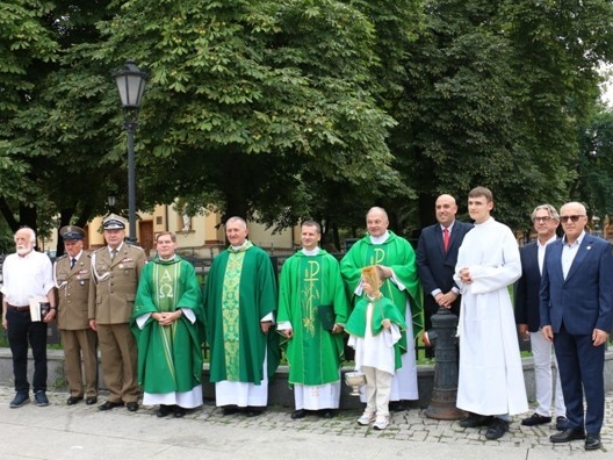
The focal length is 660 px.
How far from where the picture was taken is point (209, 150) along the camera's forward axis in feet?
51.9

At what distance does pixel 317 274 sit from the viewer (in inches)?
266

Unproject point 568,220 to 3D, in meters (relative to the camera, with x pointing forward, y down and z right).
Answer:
(5.50, -0.08, 2.23)

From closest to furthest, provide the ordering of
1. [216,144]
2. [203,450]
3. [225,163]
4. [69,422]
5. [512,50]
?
[203,450]
[69,422]
[216,144]
[225,163]
[512,50]

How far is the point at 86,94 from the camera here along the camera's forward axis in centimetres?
1493

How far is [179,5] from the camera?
13800 millimetres

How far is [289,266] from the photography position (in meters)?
6.88

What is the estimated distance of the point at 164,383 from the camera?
6.95m

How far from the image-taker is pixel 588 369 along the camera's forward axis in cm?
545

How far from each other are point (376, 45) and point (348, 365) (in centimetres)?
1292

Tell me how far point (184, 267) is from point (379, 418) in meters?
2.62

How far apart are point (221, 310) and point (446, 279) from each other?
7.89ft

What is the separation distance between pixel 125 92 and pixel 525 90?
15.6 metres

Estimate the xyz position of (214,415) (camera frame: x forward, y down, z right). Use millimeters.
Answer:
(7026, 1966, -978)

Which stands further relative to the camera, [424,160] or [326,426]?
[424,160]

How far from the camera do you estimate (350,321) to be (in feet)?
21.0

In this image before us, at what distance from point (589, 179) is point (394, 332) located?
39352mm

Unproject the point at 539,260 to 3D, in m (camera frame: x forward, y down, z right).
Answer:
(6.11, 0.29, 2.20)

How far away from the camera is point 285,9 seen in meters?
15.4

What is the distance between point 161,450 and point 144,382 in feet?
4.62

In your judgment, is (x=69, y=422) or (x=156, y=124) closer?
(x=69, y=422)

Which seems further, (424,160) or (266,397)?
(424,160)

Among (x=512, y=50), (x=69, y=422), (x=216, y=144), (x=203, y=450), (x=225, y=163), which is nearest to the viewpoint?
(x=203, y=450)
